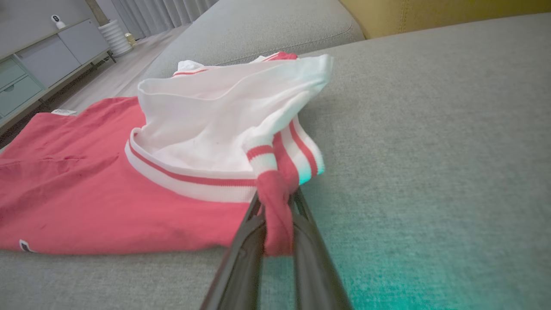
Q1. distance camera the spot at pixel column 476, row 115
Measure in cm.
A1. 12.2 cm

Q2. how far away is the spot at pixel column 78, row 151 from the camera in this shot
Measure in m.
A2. 0.206 m

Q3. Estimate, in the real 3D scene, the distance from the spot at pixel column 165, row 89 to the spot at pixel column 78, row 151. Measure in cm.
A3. 13.4 cm

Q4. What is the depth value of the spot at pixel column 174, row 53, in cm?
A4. 51.6 cm

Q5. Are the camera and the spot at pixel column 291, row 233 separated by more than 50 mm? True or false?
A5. true

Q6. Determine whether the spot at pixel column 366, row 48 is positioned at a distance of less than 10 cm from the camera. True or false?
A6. false

